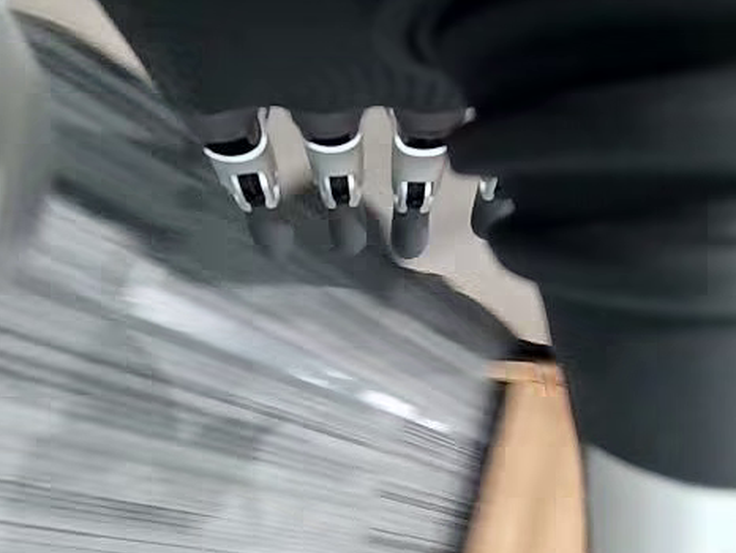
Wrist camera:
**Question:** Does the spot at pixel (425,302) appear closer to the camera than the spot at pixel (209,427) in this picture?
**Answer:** no

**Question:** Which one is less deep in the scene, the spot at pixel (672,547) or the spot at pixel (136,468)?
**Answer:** Of the spot at pixel (672,547) and the spot at pixel (136,468), the one in front from the camera's view is the spot at pixel (672,547).

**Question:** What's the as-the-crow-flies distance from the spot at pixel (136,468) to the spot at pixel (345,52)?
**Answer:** From the spot at pixel (136,468) to the spot at pixel (345,52) it is 599 mm.

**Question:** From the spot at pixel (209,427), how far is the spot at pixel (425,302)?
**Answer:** Taking depth into account, the spot at pixel (209,427) and the spot at pixel (425,302) are 384 mm apart.

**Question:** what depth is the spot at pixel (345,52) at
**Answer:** The photo places the spot at pixel (345,52) at a depth of 74 mm.

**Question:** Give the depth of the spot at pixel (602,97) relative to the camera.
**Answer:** The spot at pixel (602,97) sits 53 mm from the camera.

